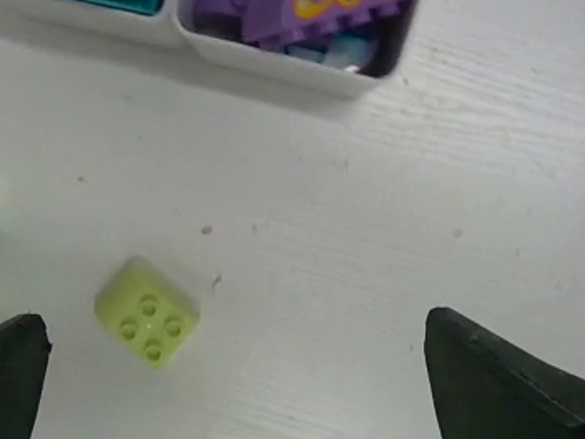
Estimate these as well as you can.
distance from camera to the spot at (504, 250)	14in
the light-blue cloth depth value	light-blue cloth not found
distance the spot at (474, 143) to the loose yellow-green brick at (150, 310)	7in
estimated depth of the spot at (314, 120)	13in
